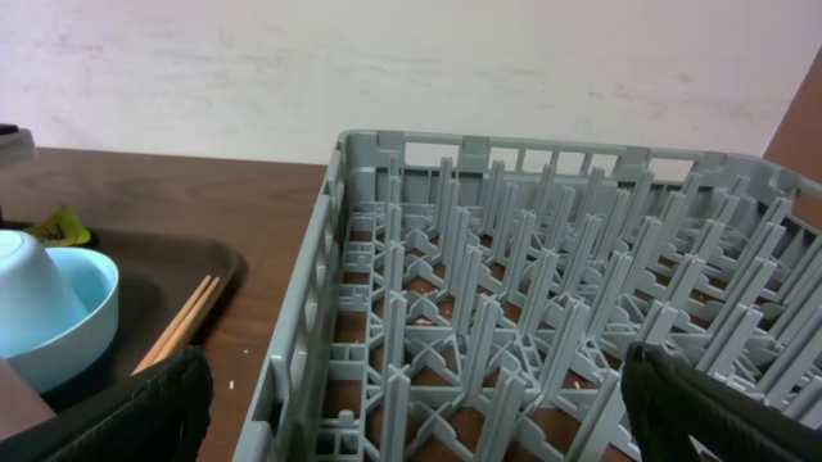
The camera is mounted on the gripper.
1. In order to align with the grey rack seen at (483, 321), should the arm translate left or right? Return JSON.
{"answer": "right"}
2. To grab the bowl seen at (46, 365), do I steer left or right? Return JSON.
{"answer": "left"}
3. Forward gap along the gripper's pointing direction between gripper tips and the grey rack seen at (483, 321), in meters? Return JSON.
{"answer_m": 0.135}
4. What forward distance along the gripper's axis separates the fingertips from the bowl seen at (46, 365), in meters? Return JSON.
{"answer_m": 0.119}
